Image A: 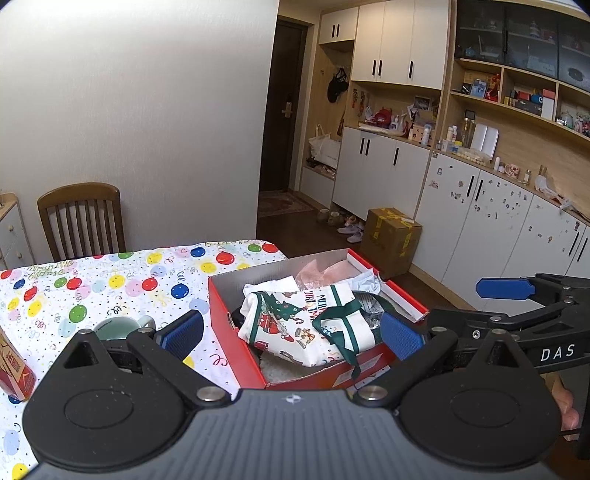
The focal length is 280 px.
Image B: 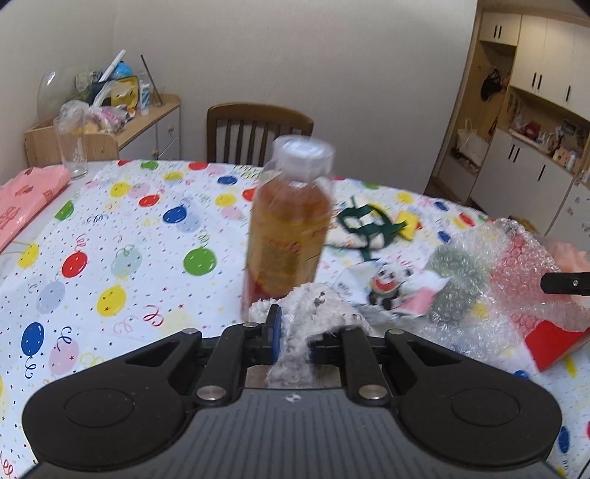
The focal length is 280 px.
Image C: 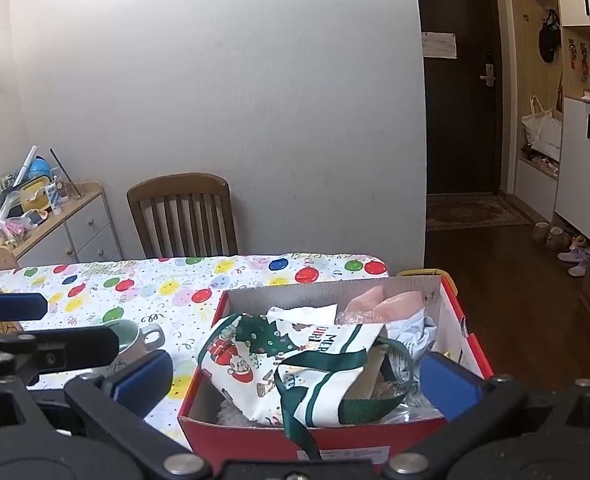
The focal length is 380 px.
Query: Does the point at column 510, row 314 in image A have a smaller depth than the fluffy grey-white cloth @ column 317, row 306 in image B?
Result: no
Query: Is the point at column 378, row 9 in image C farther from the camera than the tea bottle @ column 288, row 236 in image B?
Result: yes
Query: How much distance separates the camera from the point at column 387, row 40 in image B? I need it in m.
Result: around 0.908 metres
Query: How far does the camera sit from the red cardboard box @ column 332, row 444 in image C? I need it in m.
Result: around 0.276 metres
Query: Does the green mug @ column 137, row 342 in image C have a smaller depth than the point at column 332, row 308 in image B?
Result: no
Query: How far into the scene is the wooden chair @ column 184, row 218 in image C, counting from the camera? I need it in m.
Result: around 1.476 metres
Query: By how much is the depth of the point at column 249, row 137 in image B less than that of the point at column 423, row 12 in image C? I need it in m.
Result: 1.262 metres
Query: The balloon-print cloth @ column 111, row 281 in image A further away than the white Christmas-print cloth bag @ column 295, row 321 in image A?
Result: yes
